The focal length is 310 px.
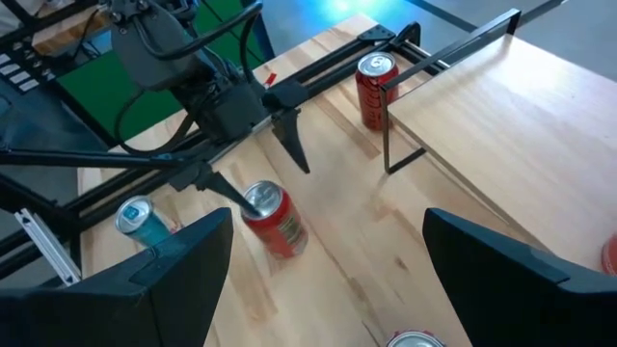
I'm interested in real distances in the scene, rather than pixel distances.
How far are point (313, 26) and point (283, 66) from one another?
1821 mm

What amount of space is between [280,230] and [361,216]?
13.7 cm

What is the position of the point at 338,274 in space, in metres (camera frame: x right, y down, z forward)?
(0.043, 0.140, 0.432)

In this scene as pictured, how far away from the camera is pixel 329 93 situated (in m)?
0.643

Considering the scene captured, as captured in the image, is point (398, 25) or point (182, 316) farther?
point (398, 25)

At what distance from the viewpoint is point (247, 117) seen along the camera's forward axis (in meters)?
0.329

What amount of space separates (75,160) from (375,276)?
1.603 feet

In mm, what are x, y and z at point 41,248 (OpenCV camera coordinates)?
(-435, 124, 511)

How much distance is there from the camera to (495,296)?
74mm

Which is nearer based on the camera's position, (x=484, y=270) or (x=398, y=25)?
(x=484, y=270)

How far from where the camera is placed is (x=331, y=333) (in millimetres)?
392

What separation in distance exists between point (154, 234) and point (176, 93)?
7.77 inches

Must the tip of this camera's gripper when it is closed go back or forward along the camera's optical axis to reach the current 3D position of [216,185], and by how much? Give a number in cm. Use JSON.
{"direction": "forward", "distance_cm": 22.7}

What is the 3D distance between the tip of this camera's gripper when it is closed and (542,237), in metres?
0.244

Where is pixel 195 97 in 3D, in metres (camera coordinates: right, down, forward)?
(-0.116, -0.077, 0.324)

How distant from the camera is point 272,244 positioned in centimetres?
41.9

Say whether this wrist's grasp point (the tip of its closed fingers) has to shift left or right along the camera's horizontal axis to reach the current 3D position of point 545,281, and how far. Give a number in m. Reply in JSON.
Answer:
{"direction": "right", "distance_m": 0.036}

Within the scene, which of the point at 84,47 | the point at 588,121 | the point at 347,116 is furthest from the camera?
the point at 84,47

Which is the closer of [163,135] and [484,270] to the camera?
[484,270]

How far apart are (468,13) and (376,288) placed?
2.162 meters

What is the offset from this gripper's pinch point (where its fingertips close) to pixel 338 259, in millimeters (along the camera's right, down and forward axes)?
(33, 104, 334)

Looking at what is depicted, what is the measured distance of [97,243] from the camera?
568 millimetres

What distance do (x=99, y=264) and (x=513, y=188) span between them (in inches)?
24.40

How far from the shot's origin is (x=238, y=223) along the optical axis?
0.518 meters

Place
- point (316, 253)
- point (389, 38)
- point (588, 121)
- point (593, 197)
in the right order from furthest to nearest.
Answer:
1. point (389, 38)
2. point (316, 253)
3. point (588, 121)
4. point (593, 197)

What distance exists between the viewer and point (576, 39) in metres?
1.657

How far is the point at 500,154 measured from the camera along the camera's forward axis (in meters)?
0.313
